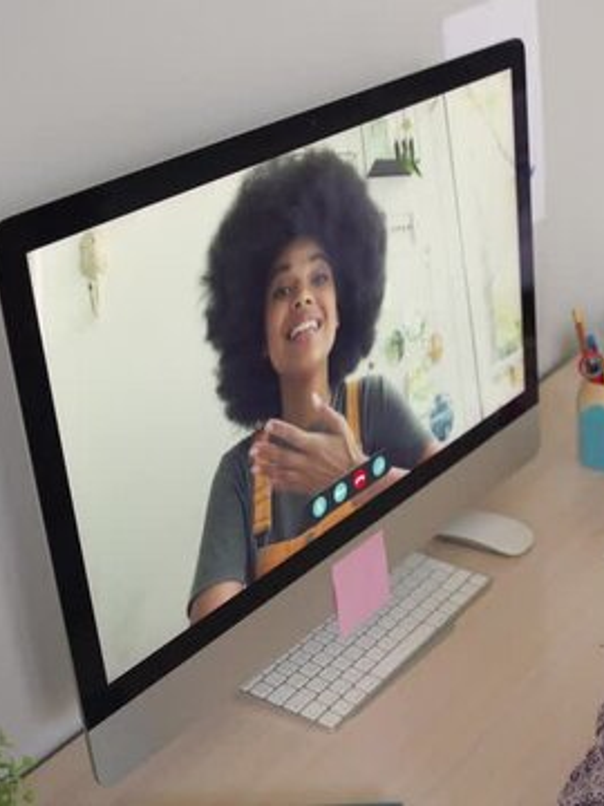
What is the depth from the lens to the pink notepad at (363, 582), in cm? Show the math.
Opposite edges: (380, 531), (341, 634)
True size parallel to the image plane ≈ 9.1 cm
Apparent size = √((380 − 341)² + (634 − 531)²) = 110 px
Focal length ≈ 1390 px
Depth = focal length × true size ÷ apparent size = 1390 × 9.1 ÷ 110 = 115.0 cm
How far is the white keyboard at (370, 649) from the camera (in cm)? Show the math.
Opposite edges: (284, 712), (463, 568)
True size parallel to the image plane ≈ 19.4 cm
Apparent size = √((463 − 284)² + (712 − 568)²) = 230 px
Depth = focal length × true size ÷ apparent size = 1390 × 19.4 ÷ 230 = 117.2 cm
